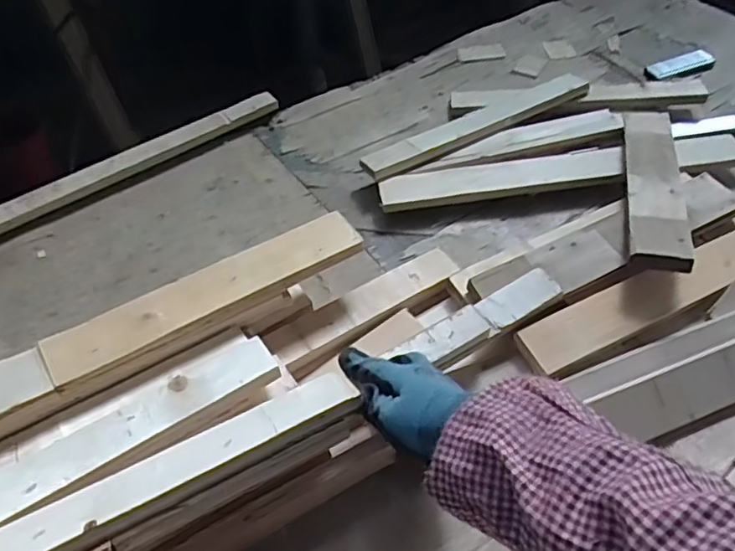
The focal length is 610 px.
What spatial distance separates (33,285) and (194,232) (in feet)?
0.586

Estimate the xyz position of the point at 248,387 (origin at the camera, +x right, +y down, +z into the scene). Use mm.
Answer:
(-93, 88, 482)

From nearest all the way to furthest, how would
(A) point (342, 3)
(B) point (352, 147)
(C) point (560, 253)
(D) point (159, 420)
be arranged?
(D) point (159, 420) < (C) point (560, 253) < (B) point (352, 147) < (A) point (342, 3)

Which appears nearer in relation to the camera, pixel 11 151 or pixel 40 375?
pixel 40 375

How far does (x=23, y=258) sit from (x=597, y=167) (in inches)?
26.62

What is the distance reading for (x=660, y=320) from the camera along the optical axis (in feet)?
1.864

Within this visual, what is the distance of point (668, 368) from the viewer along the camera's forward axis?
21.12 inches

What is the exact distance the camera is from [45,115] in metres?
1.650

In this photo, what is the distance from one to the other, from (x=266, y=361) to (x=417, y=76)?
1.908ft

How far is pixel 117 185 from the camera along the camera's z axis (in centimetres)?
77.1

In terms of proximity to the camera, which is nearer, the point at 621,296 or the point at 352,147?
the point at 621,296

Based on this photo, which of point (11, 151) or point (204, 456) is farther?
point (11, 151)

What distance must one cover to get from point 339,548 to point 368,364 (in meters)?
0.153

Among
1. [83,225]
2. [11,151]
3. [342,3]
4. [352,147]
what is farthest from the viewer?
[342,3]

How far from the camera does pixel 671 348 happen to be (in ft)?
1.803

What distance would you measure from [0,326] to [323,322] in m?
0.343

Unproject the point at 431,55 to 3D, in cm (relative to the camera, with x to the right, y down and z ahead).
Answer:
(10.0, -34.5, 95.2)

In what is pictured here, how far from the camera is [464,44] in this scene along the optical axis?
37.59 inches

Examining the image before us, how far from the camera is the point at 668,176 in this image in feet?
2.146

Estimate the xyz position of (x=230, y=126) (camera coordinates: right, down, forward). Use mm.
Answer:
(-185, -203, 832)

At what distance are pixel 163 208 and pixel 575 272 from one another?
0.485 m

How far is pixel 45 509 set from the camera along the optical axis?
15.74 inches

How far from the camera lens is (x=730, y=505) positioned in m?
0.240
